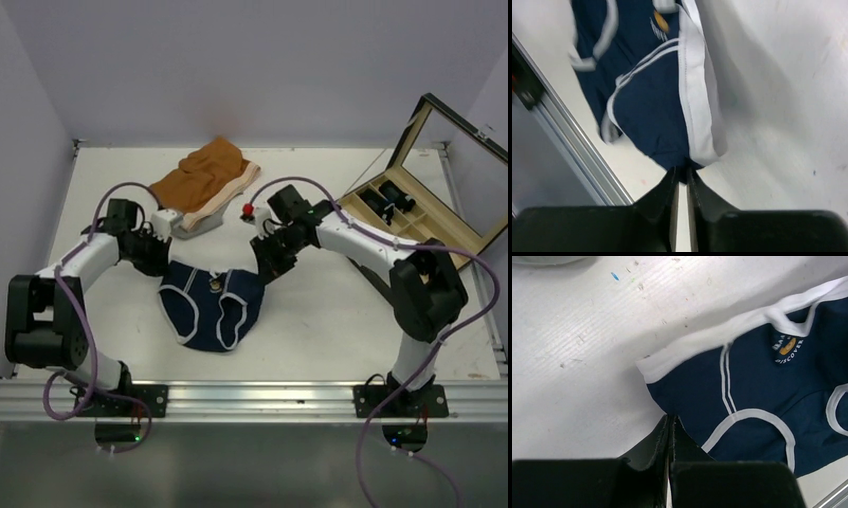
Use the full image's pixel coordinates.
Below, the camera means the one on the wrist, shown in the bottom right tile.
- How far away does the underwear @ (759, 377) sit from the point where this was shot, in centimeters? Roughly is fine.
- The underwear @ (759, 377) sits about 19 centimeters away.
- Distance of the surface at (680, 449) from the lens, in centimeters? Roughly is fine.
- Approximately 9 centimeters.
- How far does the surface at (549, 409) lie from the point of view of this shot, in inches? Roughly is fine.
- Maybe 6 inches.
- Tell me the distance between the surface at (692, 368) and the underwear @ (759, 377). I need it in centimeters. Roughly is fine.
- Around 6 centimeters, point to point.
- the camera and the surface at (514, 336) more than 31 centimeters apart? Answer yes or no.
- no
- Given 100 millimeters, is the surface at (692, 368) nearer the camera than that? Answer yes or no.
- no
